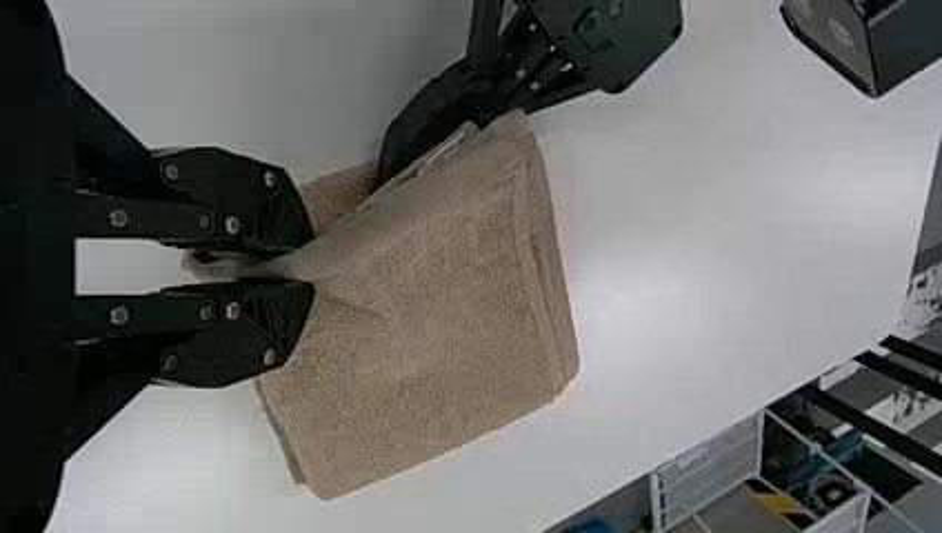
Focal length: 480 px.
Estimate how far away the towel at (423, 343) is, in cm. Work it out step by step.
True size ≈ 18.6 cm
Edges: (349, 168), (466, 442)
Size in the image = √((466 − 349)² + (442 − 168)²) = 298 px
Distance from the camera = focal length × true size ÷ size in the image = 480 × 18.6 ÷ 298 = 30.0 cm
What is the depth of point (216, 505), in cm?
31.5
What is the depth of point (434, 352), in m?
0.284
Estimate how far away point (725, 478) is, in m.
1.995
